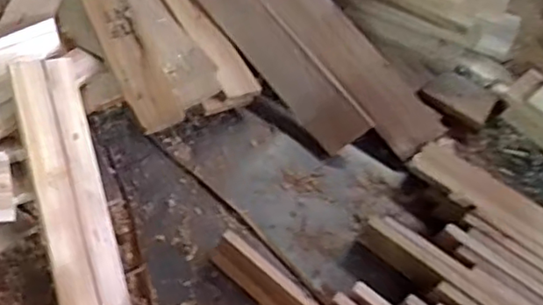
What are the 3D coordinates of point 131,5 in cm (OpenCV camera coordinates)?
(-19.3, -20.4, 80.7)

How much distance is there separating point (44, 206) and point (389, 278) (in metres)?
0.409

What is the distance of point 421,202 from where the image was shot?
2.671ft

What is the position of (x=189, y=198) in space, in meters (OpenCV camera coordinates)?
(-0.106, 0.058, 0.766)

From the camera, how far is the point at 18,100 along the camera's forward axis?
64.9 centimetres

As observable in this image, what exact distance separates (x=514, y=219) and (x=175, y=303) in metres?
0.411

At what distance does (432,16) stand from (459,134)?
0.169 m

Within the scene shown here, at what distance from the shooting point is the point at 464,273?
2.462 ft

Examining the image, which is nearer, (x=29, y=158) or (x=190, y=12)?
(x=29, y=158)

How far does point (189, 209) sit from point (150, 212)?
0.050 m

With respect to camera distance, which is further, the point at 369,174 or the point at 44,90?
the point at 369,174

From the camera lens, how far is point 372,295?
2.330 feet

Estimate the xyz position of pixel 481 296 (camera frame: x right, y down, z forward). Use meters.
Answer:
(0.221, 0.156, 0.740)

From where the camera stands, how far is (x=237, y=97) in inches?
32.26

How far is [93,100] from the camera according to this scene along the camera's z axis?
30.09 inches

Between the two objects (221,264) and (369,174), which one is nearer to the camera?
(221,264)

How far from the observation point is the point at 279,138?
0.852 metres

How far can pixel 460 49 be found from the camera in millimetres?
883

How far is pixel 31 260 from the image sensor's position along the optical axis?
0.683 m

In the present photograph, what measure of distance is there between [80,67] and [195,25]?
6.82 inches

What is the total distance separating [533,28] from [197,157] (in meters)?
0.615

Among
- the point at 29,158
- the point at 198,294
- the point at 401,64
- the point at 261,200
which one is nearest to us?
the point at 29,158

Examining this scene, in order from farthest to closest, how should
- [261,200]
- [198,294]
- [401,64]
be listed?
[401,64]
[261,200]
[198,294]
